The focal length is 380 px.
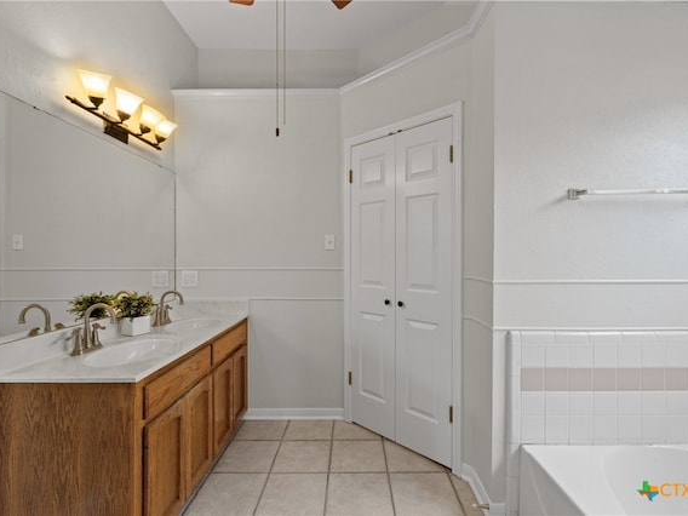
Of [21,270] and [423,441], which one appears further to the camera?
[423,441]

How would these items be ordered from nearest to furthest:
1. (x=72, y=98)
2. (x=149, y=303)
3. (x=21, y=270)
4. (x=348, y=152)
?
(x=21, y=270), (x=72, y=98), (x=149, y=303), (x=348, y=152)

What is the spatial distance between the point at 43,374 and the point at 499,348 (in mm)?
1892

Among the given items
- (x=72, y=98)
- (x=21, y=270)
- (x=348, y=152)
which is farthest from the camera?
(x=348, y=152)

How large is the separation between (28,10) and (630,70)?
2.68 m

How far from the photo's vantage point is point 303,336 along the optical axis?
2.91 m

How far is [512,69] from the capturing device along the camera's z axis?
5.80 feet

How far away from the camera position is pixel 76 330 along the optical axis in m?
1.74

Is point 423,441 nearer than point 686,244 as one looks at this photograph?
No

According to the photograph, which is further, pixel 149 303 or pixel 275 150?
pixel 275 150

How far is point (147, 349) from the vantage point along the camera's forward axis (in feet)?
6.53

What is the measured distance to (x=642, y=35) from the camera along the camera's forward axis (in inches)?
68.2

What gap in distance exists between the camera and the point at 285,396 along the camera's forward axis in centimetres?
292

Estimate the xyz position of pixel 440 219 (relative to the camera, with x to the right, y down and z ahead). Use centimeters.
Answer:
(58, -23, 225)

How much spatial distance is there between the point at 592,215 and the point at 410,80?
1.36 m

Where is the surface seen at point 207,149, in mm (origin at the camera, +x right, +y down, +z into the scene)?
(-1042, -831, 2923)

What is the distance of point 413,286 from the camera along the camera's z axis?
240 centimetres

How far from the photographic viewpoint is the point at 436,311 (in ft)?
7.43

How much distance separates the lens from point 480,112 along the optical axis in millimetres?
1965

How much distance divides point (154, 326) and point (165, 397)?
0.90 m

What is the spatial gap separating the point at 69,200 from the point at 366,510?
2.09 metres

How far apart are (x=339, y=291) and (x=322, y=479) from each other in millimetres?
1247

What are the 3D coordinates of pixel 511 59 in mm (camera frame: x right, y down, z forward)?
(793, -936, 1765)
